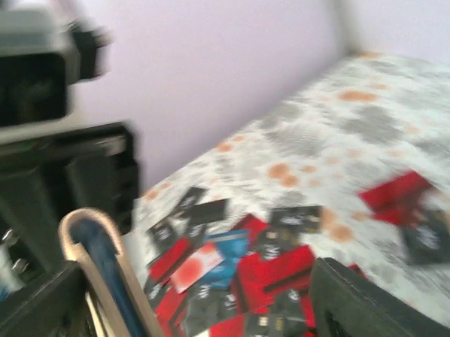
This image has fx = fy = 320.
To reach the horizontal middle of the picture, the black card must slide left.
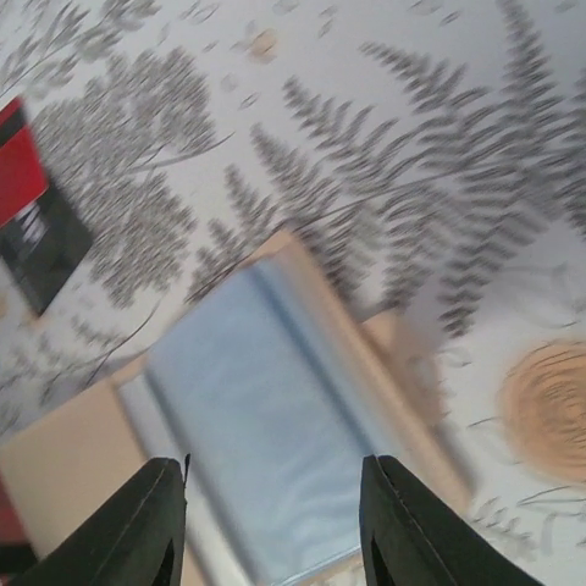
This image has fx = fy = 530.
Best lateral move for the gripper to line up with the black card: left.
